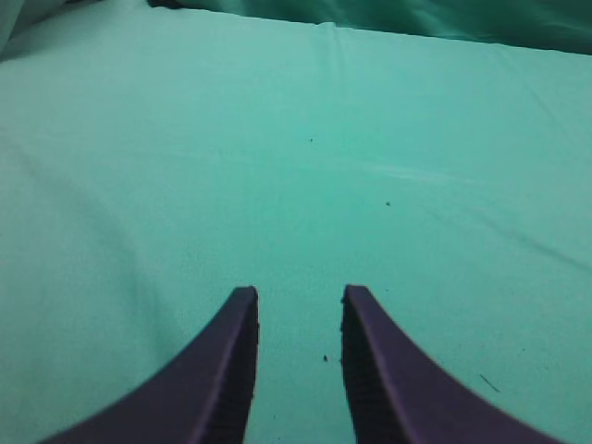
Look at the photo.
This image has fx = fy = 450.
I want to know how far the surface at (256,76) is from the camera. A rough figure will do.
=> Approximately 50cm
What distance is the surface at (241,137) from the camera at? A rough figure will do.
=> Approximately 41cm
Please tell me the depth of the surface at (530,155) as seen from the camera. A rough figure will do.
=> Approximately 43cm
distance camera the surface at (252,160)
A rough figure will do.
=> Approximately 39cm
